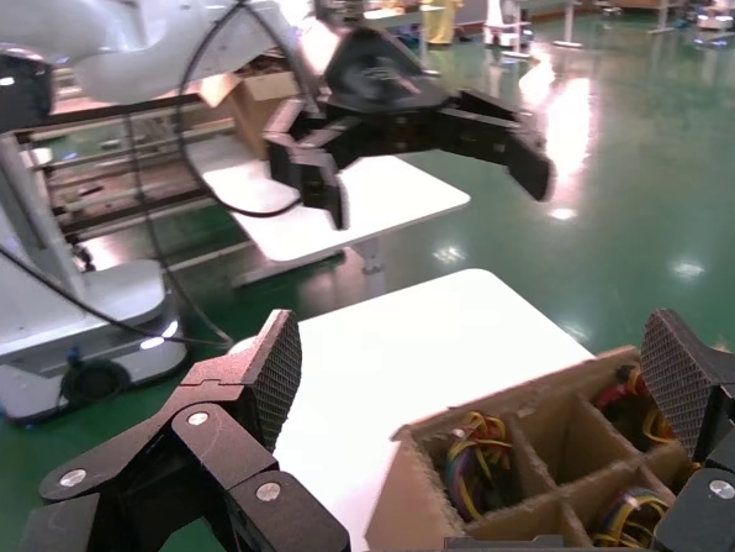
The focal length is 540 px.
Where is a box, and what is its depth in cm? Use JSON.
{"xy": [577, 463], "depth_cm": 53.0}
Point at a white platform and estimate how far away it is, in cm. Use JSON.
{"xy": [432, 346], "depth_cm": 104.7}
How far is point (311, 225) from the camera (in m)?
1.492
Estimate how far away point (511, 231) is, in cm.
301.0
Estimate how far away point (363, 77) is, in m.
0.329
